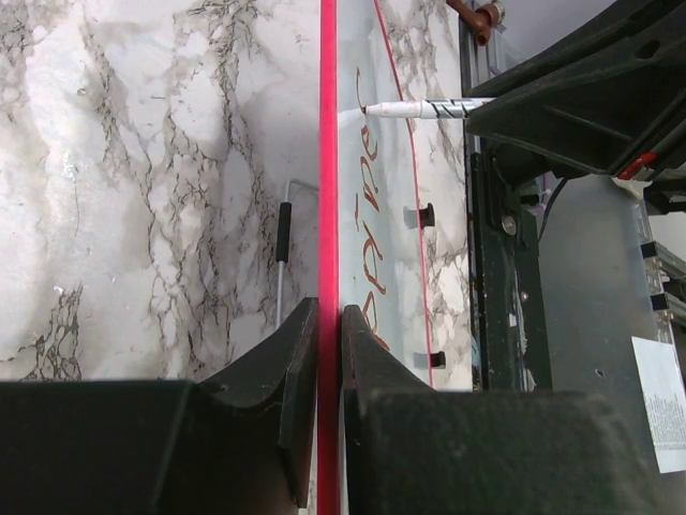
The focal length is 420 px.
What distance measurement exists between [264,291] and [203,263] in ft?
0.17

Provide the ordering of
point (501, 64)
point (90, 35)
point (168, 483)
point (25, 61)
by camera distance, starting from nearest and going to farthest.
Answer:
point (168, 483) → point (25, 61) → point (90, 35) → point (501, 64)

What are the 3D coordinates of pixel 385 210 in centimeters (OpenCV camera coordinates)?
(2.3, -3.1, 24.9)

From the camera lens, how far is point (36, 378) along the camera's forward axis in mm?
237

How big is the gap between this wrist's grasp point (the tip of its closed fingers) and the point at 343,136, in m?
0.07

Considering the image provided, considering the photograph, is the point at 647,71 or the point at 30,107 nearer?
the point at 647,71

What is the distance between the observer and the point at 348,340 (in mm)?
106

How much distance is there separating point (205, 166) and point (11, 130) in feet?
0.40

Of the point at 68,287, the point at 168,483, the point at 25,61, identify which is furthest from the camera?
the point at 25,61

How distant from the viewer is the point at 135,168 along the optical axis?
302mm

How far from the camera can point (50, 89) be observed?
11.14 inches

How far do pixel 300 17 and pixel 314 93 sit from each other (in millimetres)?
95

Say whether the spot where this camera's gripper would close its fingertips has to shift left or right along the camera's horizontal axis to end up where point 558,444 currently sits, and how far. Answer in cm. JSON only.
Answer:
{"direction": "right", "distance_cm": 2.2}

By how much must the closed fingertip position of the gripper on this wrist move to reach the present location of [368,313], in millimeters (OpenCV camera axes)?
(16, 3, 32)

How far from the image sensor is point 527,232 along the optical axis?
1.951ft

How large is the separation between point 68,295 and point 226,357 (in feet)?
0.36

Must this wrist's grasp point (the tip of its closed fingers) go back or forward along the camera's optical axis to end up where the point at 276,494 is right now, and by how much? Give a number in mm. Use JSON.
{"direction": "back", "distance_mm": 76}

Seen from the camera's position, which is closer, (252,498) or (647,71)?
(252,498)

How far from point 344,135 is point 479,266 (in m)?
0.38

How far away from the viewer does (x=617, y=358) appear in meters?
0.66

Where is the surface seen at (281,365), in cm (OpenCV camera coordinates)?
(-1.4, 2.2, 8.8)

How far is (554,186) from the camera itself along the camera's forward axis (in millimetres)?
681

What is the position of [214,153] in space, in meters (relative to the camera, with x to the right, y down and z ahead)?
(-0.107, -0.089, 0.342)

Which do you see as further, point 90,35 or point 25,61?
point 90,35

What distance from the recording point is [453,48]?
2.053ft

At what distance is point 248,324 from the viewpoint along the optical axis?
319mm

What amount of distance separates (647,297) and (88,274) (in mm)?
918
